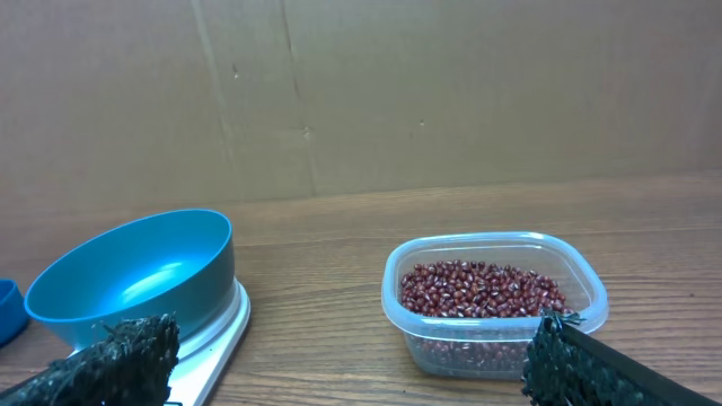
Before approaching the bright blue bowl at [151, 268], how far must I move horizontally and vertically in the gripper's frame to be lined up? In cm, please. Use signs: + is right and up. [-22.8, -16.2]
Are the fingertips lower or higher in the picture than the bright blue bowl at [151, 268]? lower
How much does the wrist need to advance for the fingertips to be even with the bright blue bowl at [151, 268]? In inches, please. 10.2
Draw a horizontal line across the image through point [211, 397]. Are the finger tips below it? no
